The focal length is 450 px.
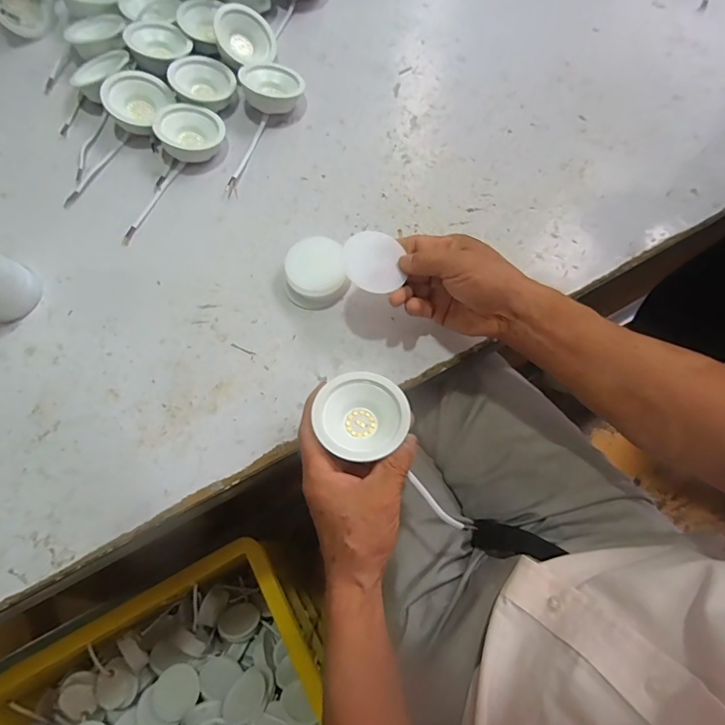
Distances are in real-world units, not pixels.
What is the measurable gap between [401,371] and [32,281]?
0.368 metres

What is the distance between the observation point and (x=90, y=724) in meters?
0.700

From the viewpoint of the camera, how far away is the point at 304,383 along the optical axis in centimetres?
41.2

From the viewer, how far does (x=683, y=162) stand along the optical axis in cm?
49.8

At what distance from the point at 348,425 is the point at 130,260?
0.942ft

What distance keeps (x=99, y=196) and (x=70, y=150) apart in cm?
7.9

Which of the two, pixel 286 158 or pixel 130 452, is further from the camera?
pixel 286 158

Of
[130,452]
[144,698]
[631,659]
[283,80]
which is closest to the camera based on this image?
[631,659]

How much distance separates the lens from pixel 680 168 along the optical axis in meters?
0.494

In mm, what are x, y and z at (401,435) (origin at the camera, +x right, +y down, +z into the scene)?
(29, 53, 330)

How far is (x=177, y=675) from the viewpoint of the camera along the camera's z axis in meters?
0.716

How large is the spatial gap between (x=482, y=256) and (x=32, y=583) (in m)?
0.436

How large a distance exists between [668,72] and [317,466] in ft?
2.067

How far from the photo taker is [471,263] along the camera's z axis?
0.345 m

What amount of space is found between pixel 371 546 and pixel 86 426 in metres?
0.275

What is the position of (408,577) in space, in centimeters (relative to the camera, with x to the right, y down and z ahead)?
(4.3, 20.0, 41.9)

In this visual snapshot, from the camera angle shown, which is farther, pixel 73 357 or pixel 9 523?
pixel 73 357

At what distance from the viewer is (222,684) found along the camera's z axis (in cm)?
73.8

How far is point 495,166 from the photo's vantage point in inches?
19.48

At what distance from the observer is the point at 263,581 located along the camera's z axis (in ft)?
2.109

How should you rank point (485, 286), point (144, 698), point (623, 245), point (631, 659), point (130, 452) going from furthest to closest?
point (144, 698) → point (623, 245) → point (130, 452) → point (485, 286) → point (631, 659)

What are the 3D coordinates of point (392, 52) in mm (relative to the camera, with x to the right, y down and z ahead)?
(37, -381, 554)

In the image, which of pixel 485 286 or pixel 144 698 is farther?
pixel 144 698
